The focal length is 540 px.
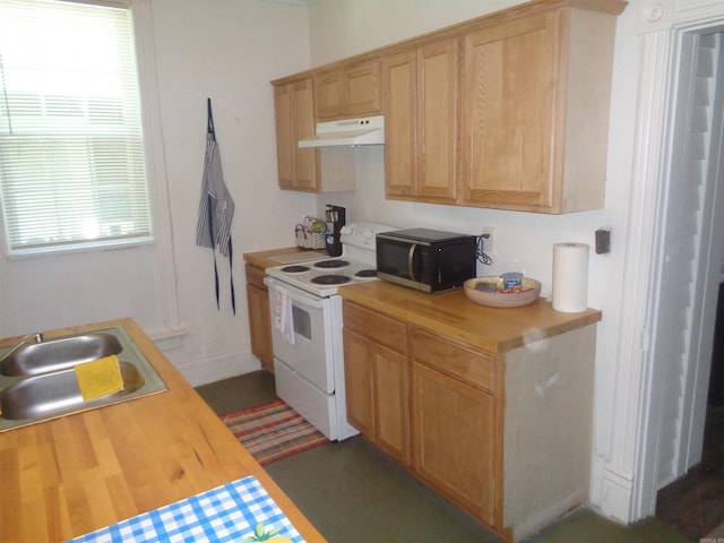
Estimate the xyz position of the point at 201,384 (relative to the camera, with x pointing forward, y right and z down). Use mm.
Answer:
(3988, -1188, 835)

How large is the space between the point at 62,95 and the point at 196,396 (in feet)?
8.18

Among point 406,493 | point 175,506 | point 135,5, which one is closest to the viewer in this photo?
point 175,506

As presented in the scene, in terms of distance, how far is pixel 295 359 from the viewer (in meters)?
3.28

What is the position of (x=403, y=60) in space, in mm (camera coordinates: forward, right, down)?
(2688, 206, -1055)

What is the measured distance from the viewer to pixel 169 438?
145 cm

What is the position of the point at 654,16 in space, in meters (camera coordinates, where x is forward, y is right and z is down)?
(1.98, 1.08, -0.94)

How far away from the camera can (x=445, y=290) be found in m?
2.70

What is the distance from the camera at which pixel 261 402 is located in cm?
367

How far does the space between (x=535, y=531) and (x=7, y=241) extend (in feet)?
10.7

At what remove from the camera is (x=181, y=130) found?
3.67 meters

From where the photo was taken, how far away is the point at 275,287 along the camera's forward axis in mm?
3311

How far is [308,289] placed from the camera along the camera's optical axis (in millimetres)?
2994

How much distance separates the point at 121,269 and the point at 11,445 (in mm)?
2288

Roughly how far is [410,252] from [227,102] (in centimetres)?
197

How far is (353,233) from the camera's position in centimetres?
361

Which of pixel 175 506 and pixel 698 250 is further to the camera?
pixel 698 250

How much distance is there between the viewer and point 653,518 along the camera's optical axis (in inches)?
93.7

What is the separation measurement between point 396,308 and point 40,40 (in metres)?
2.64

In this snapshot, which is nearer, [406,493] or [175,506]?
[175,506]

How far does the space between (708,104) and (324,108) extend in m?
2.08

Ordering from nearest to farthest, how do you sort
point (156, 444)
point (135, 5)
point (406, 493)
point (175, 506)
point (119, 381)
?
1. point (175, 506)
2. point (156, 444)
3. point (119, 381)
4. point (406, 493)
5. point (135, 5)
